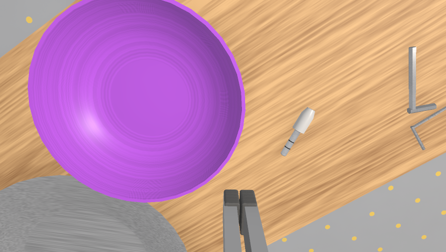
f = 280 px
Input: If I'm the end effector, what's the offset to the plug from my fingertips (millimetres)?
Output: Should be 68 millimetres to the right, 7 millimetres up and 121 millimetres forward.
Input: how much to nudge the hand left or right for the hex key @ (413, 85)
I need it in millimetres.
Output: About 176 millimetres to the right.
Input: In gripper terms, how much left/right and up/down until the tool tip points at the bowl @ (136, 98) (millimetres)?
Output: About 91 millimetres to the left and 36 millimetres up.
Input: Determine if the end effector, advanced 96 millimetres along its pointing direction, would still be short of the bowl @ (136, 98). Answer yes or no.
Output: yes
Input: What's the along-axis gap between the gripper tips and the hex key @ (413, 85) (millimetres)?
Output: 128 millimetres ahead.
